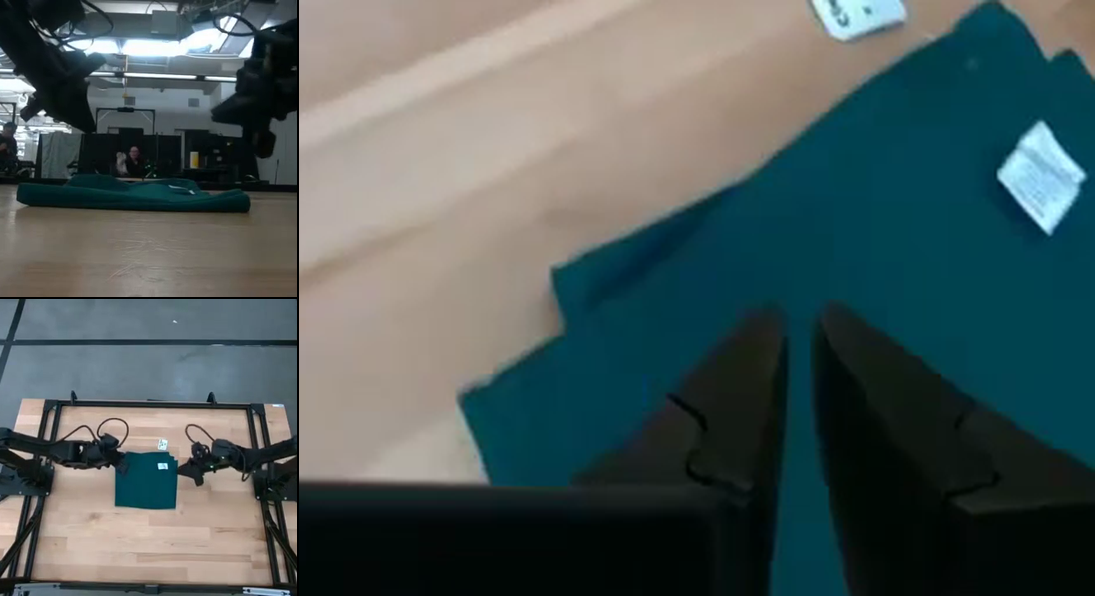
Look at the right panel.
**Question:** How far forward until the jaws are level with the towel at <1023, 358>? No need to be exact.
**Answer:** 11 centimeters.

**Question:** Operator question: how far should I jog the arm left/right and up/down to center on the towel at <1023, 358>? No need to be exact.
**Answer:** 8 centimeters right / 7 centimeters down.

